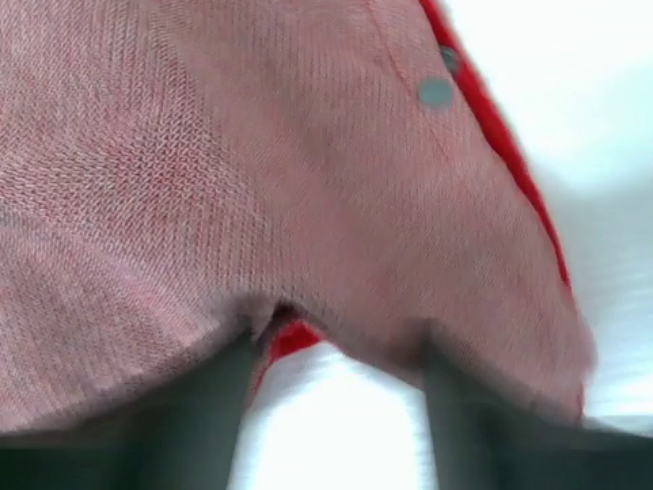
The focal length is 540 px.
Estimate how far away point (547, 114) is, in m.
0.19
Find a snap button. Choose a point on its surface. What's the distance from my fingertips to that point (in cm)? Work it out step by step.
Where the fingertips would meet: at (331, 334), depth: about 14.9 cm
Snap button: at (435, 91), depth: about 19.6 cm
Ahead = object depth - fingertip depth = 19.6 - 14.9 = 4.7 cm
Right of the fingertips: about 3.6 cm
Down from the fingertips: about -8.2 cm
Total distance = sqrt(ahead^2 + right^2 + down^2) = sqrt(4.7^2 + 3.6^2 + (-8.2)^2) = 10.1 cm
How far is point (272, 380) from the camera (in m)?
0.23
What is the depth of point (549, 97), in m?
0.18
